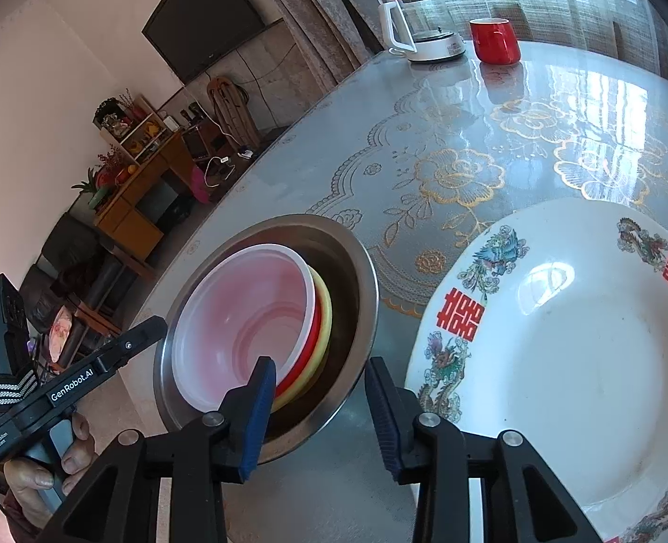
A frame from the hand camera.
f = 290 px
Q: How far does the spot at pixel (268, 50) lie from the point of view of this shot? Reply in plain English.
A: It's roughly 45.1 inches from the lens.
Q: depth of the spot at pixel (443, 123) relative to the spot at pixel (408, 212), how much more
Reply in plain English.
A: Just about 2.5 inches.
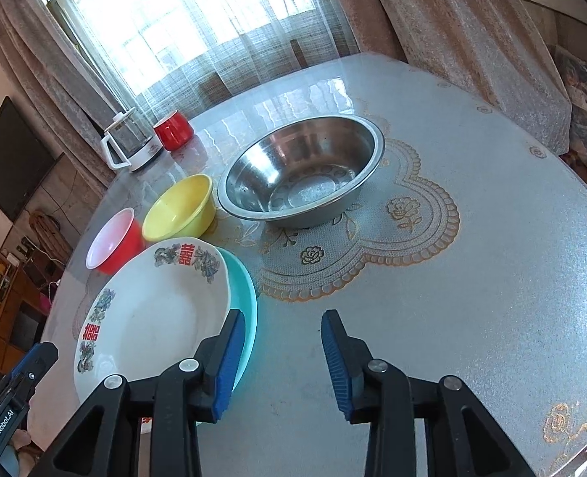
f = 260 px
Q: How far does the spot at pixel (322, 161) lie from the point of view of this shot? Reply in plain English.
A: It's roughly 11.8 inches from the lens.
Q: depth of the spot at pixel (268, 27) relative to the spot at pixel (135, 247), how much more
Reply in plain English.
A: Just about 17.8 inches.
